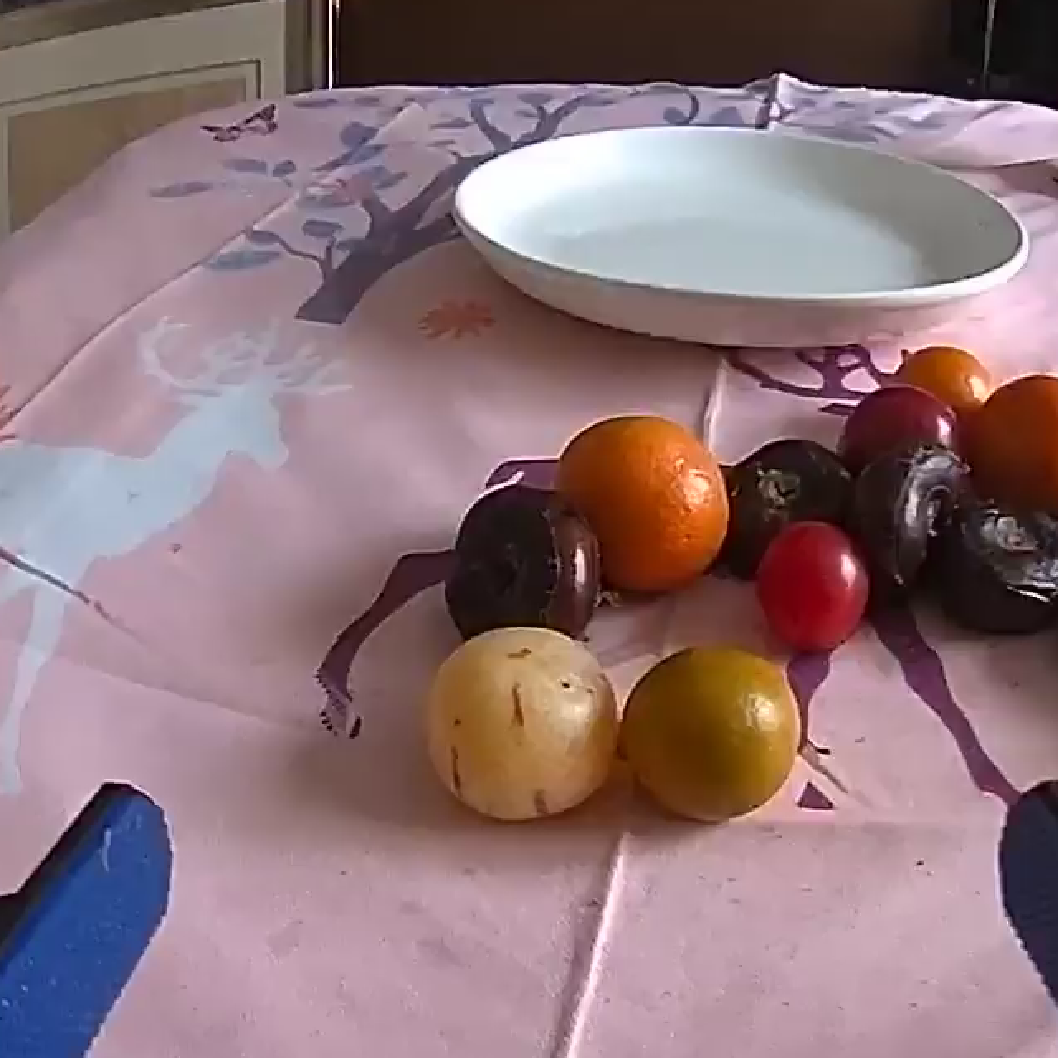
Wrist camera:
Input: Suppose the small red fruit at <812, 582> was accidentally set down in the pale yellow fruit at <518, 724>'s spot. To return it, should it go right or left in this view?
Output: right
Input: For a vector drawn from the pale yellow fruit at <518, 724> to the small red fruit at <812, 582> in image coordinates, does its horizontal component point left or right?
Output: right
